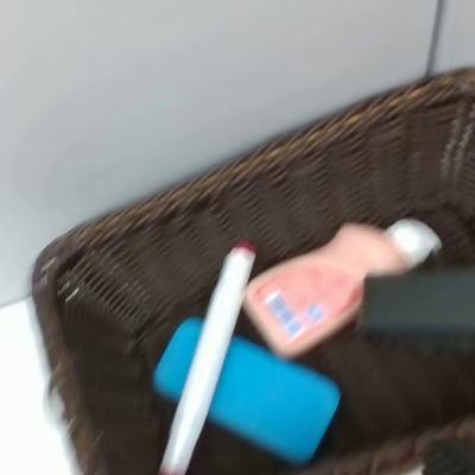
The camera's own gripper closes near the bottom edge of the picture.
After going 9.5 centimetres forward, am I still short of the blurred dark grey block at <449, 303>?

yes

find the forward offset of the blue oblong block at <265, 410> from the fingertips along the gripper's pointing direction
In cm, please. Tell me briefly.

Around 26.4 centimetres to go.

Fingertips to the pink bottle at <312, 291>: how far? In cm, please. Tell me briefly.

About 32.0 centimetres straight-line.

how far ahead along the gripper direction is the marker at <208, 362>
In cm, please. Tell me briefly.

The marker at <208, 362>: 27.1 centimetres.

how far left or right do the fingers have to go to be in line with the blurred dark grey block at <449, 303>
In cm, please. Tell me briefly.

It comes to 14.1 centimetres to the right.

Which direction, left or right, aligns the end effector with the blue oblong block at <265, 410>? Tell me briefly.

right

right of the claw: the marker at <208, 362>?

yes

